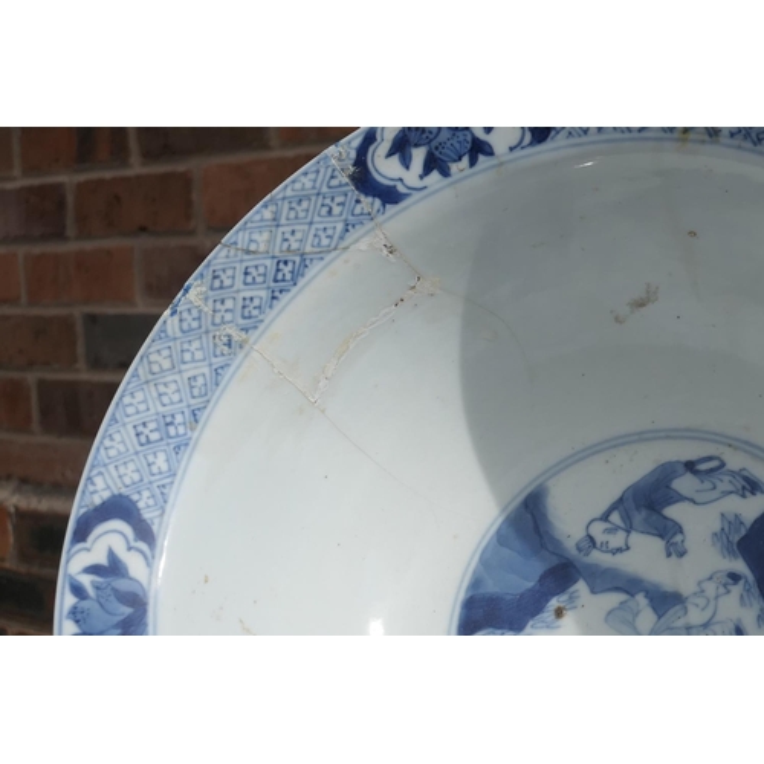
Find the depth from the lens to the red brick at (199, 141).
Close to 149.5 centimeters.
